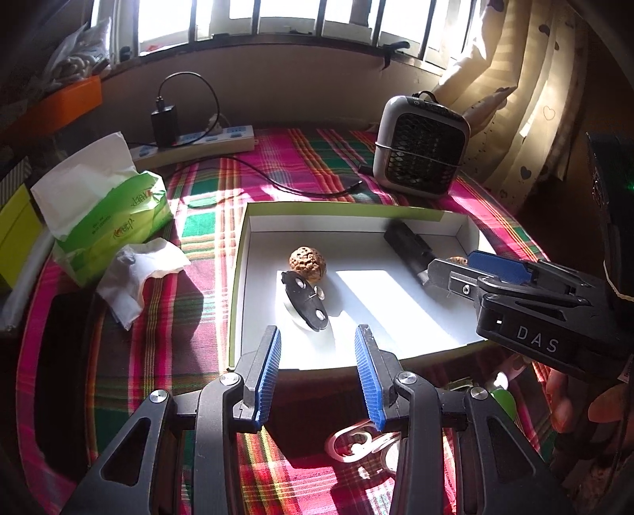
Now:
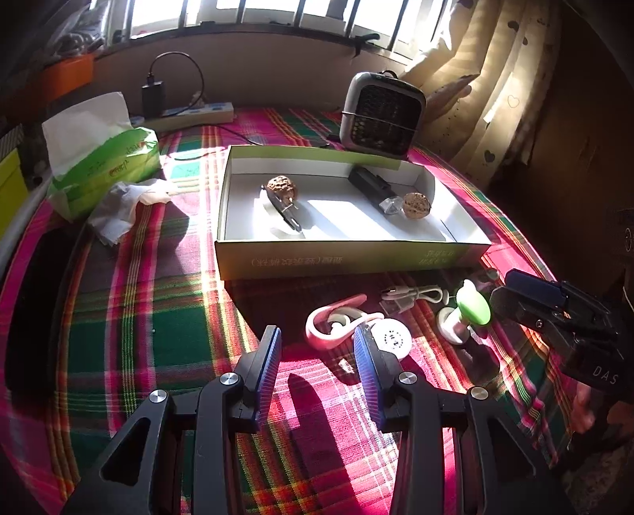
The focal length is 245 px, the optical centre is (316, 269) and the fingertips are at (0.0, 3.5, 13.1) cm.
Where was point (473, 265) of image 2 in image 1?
[510, 348]
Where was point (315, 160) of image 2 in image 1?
[346, 216]
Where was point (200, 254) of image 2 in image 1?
[217, 349]
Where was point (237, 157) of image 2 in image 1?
[256, 214]
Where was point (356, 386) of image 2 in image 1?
[370, 489]
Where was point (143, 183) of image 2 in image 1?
[152, 244]
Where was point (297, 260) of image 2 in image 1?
[320, 377]
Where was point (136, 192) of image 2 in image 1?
[143, 266]
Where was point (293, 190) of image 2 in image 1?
[319, 268]
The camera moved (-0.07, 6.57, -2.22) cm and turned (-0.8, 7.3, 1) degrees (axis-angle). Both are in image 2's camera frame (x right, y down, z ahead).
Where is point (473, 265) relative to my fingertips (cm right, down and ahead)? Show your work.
Same point in image 1: (510, 348)
Lens distortion: too large to triangulate
Estimated depth ≈ 21.3 cm
Right of the camera ≈ 16.1 cm
Down from the camera ≈ -0.5 cm
From the fingertips = (right, down, depth) - fingertips = (16.1, -0.5, 21.3) - (0.0, 3.5, 13.1) = (16.1, -4.0, 8.2) cm
Between the fingers? no
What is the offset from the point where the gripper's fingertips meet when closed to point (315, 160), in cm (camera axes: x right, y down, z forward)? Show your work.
Same point in image 1: (346, 216)
Lens distortion: too large to triangulate
Estimated depth ≈ 25.0 cm
Right of the camera ≈ -0.1 cm
Down from the camera ≈ -12.0 cm
From the fingertips = (right, down, depth) - fingertips = (-0.1, -12.0, 25.0) - (0.0, 3.5, 13.1) = (-0.1, -15.5, 11.9) cm
Between the fingers? no
